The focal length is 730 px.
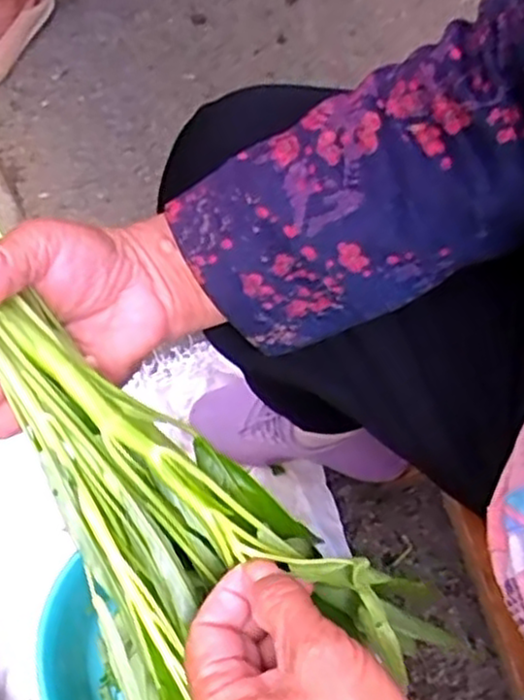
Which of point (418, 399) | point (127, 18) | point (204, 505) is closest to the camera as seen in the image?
point (204, 505)

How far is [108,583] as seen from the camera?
29.4cm

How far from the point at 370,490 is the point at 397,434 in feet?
1.251

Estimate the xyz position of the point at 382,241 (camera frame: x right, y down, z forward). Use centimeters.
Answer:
(5.5, -4.9, 34.6)

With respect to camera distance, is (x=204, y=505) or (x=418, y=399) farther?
(x=418, y=399)

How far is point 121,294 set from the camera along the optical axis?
34.1 cm

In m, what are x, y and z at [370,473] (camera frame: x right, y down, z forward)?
(0.114, 0.131, 0.773)

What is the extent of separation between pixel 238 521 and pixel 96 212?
29.88 inches

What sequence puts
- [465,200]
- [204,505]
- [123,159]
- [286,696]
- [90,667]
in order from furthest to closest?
[123,159] > [90,667] > [465,200] > [204,505] > [286,696]

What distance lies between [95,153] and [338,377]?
0.692m

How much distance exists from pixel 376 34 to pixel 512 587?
0.923 metres

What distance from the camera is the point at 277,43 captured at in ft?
3.558

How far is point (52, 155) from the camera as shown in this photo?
3.370 ft

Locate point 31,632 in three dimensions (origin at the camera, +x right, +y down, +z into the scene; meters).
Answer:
(-0.249, 0.306, 0.748)

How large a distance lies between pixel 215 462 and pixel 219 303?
8.5cm

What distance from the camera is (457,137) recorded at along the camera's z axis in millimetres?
339

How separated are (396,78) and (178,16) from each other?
0.864 metres

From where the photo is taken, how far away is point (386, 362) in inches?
17.08

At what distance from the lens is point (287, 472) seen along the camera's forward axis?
0.807m

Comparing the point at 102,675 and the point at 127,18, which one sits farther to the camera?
the point at 127,18

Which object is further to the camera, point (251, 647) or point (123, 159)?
point (123, 159)

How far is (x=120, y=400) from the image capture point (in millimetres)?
297

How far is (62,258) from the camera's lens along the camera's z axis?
1.024ft
